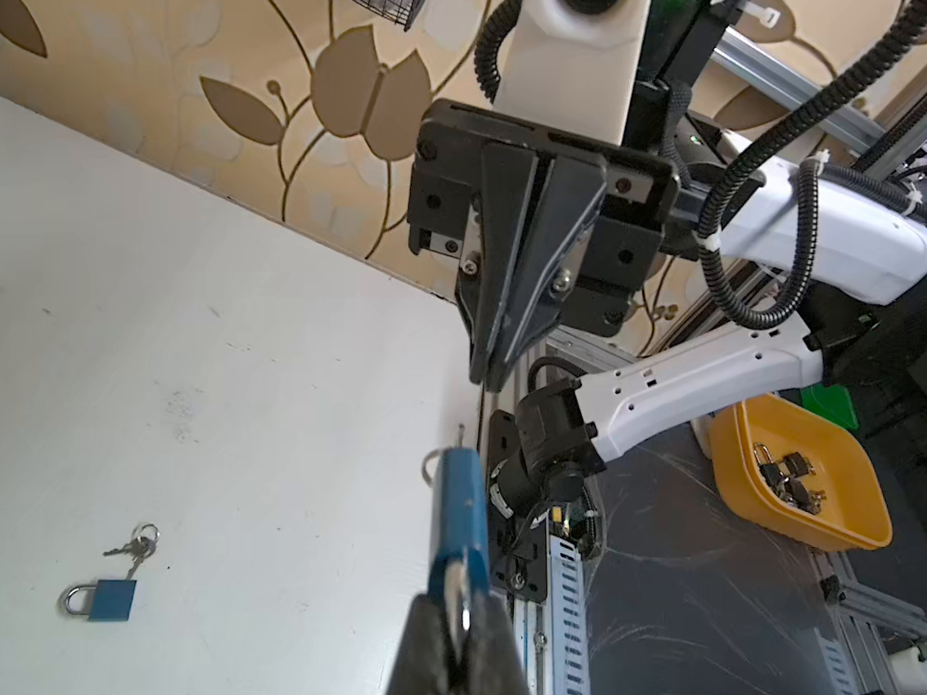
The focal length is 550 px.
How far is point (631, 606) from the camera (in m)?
0.571
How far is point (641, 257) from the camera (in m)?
0.208
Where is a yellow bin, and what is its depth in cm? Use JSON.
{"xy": [830, 455], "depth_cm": 81.5}
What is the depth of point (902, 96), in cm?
60.1
